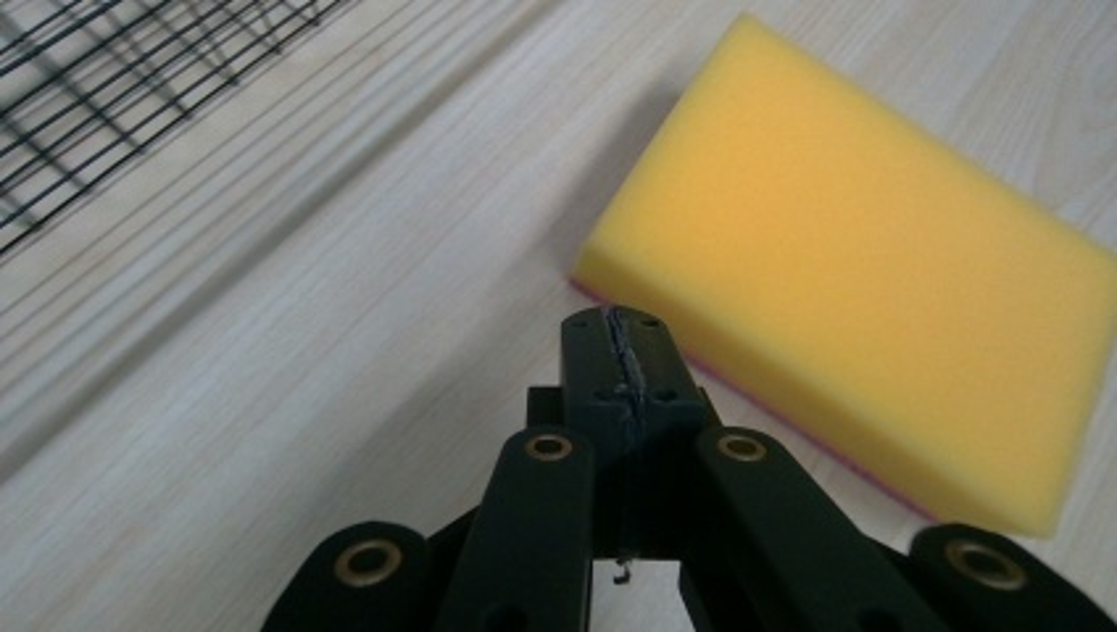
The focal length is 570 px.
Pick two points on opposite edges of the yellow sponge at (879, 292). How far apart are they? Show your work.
Physical size ~ 7.3 cm
Edges: (795, 422), (966, 160)
Size in pixels = sqrt((966 - 795)**2 + (422 - 160)**2) = 313 px
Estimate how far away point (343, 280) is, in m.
0.133
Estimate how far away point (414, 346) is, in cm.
13.2
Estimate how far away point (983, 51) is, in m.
0.180
